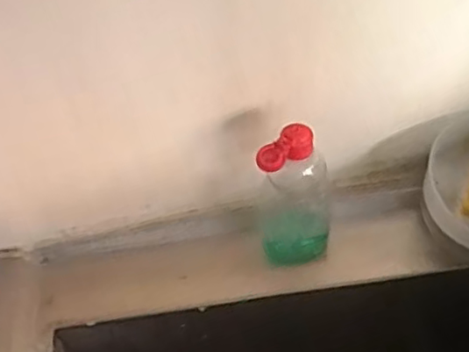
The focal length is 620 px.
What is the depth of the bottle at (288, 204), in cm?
56.4
